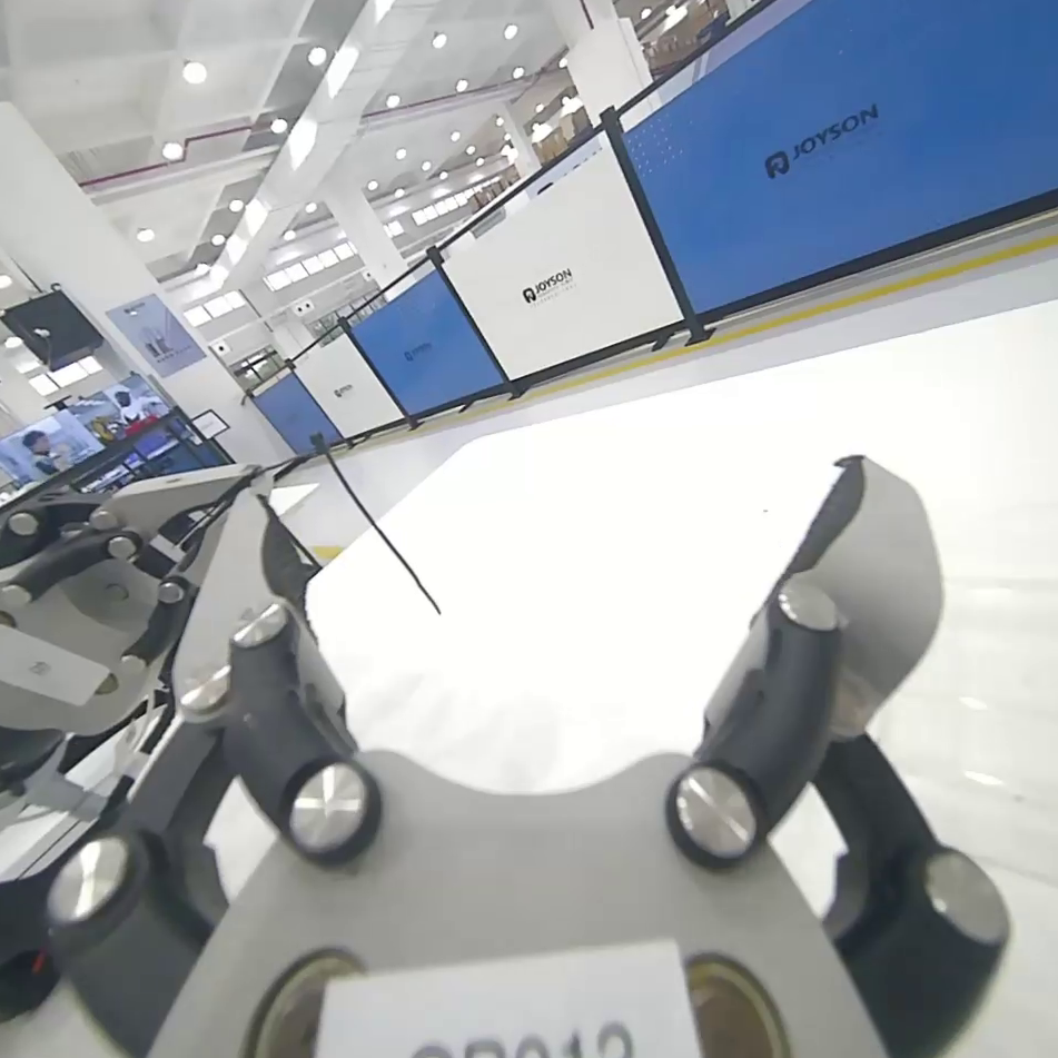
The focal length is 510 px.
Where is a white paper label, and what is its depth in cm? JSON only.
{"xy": [607, 1014], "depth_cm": 4.4}
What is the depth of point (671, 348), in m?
2.554
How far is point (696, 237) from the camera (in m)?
2.252
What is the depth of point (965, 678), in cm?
19.0
